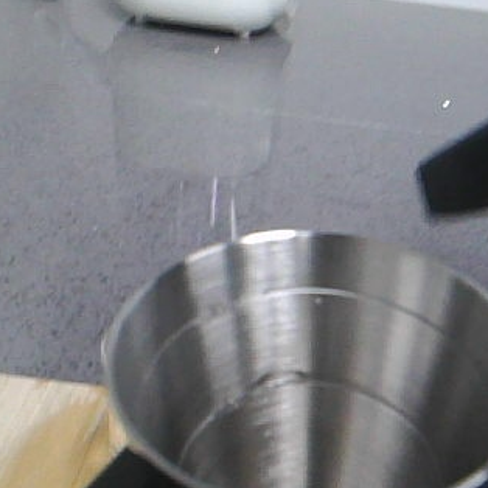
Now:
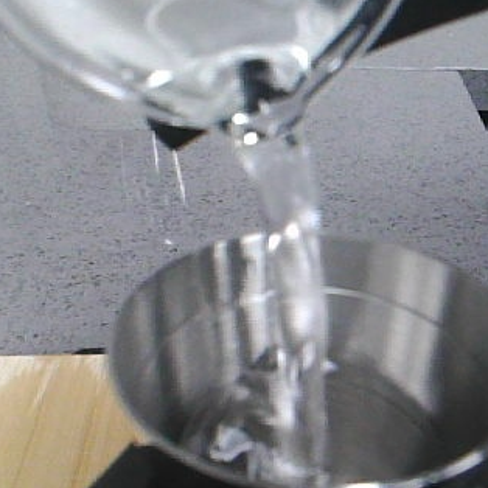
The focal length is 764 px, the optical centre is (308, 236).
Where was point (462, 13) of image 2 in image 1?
moved
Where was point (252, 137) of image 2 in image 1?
moved
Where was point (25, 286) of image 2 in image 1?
[84, 312]
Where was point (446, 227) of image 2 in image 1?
out of view
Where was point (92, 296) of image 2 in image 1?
hidden
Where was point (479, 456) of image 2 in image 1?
on the gripper
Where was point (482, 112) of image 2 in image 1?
out of view
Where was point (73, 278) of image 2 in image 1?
hidden
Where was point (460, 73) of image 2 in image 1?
out of view
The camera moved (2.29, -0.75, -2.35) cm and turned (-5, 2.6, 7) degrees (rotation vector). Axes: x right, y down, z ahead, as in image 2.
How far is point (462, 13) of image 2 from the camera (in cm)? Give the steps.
Same point in image 1: it moved, so can't triangulate
Depth by eye ≈ 9.9 cm
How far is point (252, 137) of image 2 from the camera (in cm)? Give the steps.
Same point in image 1: it moved, so can't triangulate
Depth by eye ≈ 9.2 cm
